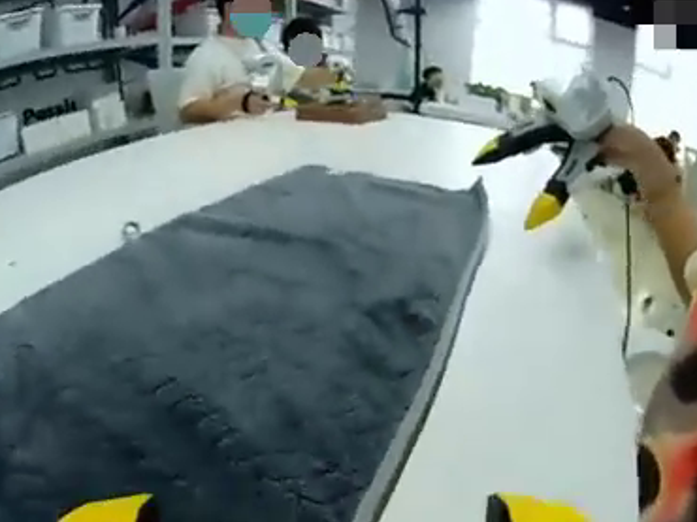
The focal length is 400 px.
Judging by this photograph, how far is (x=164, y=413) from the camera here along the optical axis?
17.5 centimetres

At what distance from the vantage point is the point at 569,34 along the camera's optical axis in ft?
13.49

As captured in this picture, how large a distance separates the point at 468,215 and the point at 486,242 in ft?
0.24

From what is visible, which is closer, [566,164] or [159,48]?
[566,164]

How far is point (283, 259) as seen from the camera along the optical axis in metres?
0.34

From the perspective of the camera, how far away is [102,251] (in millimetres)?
356

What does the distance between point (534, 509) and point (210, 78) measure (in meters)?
1.60

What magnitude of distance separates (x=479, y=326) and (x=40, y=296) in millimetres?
360

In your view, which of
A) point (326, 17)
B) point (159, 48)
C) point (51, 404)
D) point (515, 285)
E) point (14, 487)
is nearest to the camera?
point (14, 487)

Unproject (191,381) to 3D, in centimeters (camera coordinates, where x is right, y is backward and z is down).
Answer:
(-8.5, -19.8, 6.4)

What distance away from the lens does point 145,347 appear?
0.22 m

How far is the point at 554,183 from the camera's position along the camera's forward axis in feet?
1.30

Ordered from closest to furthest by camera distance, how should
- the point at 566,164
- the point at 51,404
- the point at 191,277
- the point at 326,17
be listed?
1. the point at 51,404
2. the point at 191,277
3. the point at 566,164
4. the point at 326,17

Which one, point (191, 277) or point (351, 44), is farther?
point (351, 44)

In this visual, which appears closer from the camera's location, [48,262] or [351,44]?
[48,262]

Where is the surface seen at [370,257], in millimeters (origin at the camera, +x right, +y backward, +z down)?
(19, -354, -4)

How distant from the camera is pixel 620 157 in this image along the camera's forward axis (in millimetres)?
381

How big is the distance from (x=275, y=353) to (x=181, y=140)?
36.89 inches

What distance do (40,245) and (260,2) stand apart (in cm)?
149.1

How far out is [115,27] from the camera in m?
2.23

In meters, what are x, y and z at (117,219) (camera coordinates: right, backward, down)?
(-0.284, -0.440, -0.062)

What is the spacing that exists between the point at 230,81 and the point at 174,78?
0.36m

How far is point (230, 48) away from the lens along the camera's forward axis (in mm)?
1407
